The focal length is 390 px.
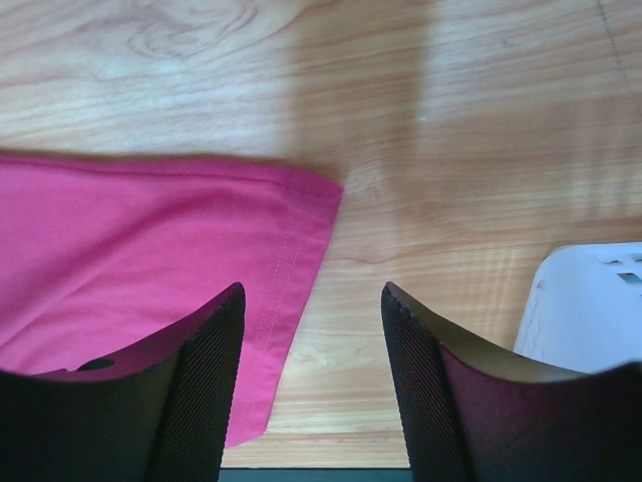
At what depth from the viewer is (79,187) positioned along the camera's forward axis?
17.0cm

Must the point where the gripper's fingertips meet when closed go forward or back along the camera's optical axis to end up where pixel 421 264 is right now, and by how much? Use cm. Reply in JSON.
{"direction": "forward", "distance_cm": 3.8}

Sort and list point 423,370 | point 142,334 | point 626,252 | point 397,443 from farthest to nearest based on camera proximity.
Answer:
point 397,443 > point 142,334 > point 626,252 > point 423,370

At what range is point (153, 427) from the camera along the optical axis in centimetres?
6.7

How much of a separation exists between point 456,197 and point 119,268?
0.169 meters

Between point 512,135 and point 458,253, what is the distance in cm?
6.0

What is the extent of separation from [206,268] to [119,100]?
0.285ft

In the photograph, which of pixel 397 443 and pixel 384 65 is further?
pixel 397 443

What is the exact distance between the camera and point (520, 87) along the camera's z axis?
0.132 m

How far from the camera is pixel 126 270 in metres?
0.201

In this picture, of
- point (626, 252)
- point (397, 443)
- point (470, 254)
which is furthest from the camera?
point (397, 443)

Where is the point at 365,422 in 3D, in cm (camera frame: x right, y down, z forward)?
(3.7, 13.8, 29.2)

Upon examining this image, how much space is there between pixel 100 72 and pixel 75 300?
0.456 ft

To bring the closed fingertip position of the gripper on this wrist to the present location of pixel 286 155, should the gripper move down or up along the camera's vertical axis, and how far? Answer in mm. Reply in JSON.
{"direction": "up", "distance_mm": 54}

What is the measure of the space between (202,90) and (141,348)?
96mm

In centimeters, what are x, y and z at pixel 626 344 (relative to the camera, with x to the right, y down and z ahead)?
(9.2, 3.1, 11.3)

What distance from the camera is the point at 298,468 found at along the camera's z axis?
358 millimetres

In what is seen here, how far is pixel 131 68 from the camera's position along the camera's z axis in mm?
137

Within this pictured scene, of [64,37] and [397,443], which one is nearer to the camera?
[64,37]

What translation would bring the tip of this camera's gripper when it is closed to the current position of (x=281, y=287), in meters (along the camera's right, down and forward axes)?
(-0.017, 0.005, 0.053)

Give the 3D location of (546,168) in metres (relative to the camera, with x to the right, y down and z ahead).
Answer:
(0.090, -0.028, 0.151)

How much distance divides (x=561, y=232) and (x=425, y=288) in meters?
0.065

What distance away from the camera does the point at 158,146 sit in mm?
156

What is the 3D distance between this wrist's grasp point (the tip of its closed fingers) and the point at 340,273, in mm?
48

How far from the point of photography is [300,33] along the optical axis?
12.7 centimetres

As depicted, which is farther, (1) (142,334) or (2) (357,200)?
(1) (142,334)

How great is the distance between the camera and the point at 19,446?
0.042 metres
